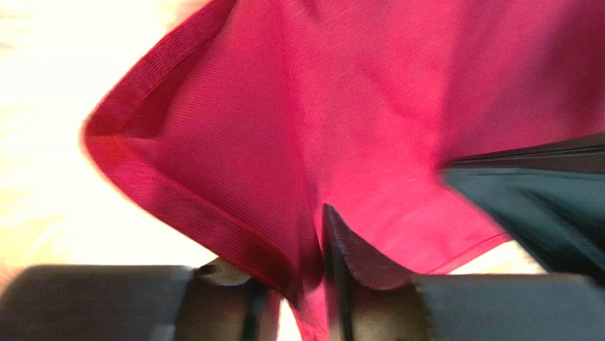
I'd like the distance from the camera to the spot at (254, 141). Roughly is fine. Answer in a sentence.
The range from the camera to the spot at (254, 141) is 109 mm.

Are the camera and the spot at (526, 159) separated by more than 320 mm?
no

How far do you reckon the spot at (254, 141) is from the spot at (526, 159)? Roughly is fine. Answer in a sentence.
Going straight from the spot at (254, 141) to the spot at (526, 159) covers 119 mm.

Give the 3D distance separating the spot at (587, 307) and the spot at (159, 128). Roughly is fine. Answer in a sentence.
The actual distance between the spot at (587, 307) and the spot at (159, 128) is close to 118 mm.

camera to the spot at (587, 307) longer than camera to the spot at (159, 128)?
no

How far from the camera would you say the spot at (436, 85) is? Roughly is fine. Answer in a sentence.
Measured from the camera, the spot at (436, 85) is 148 mm away.

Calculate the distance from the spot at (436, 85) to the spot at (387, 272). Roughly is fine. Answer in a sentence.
Going straight from the spot at (436, 85) to the spot at (387, 272) covers 110 mm.

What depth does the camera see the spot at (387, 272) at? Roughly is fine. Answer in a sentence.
The spot at (387, 272) lies at roughly 72 mm from the camera.

